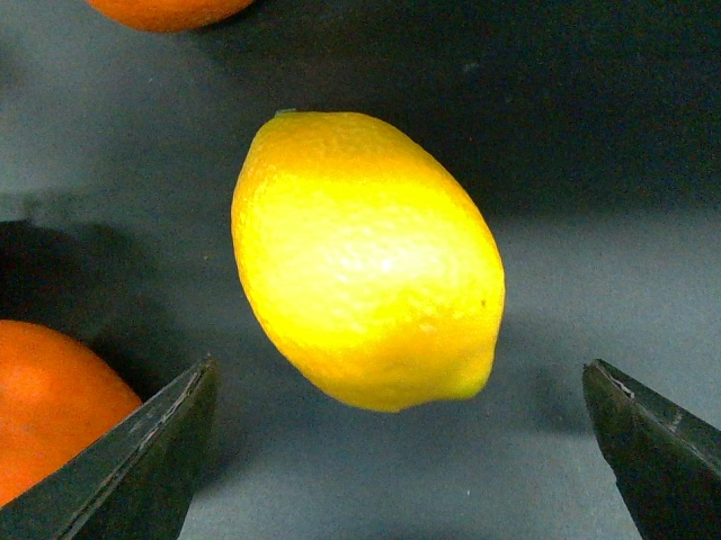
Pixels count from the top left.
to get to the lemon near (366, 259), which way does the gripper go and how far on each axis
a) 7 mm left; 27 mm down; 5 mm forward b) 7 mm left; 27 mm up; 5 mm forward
b
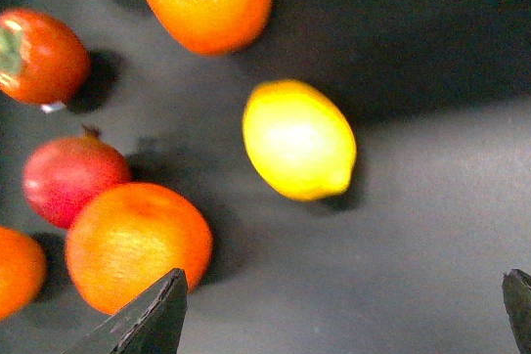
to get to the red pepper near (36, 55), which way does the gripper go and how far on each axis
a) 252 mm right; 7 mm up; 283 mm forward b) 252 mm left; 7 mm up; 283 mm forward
b
